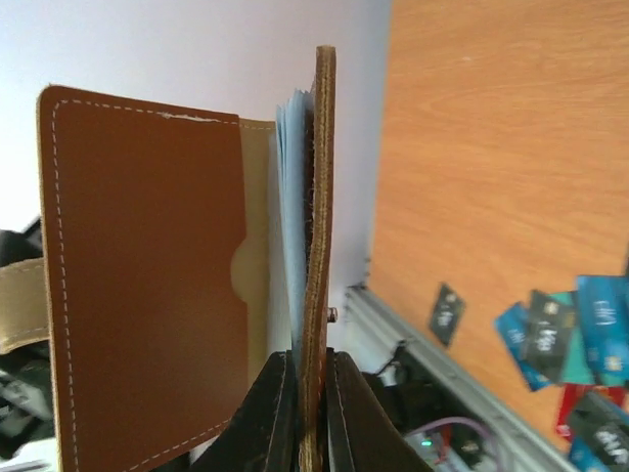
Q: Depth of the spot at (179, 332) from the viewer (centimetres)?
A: 13cm
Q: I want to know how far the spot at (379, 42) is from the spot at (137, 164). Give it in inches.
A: 28in
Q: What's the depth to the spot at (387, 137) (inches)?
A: 27in
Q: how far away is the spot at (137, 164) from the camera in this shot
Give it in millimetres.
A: 115mm
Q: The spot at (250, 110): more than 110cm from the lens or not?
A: nope
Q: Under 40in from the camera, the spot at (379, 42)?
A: yep
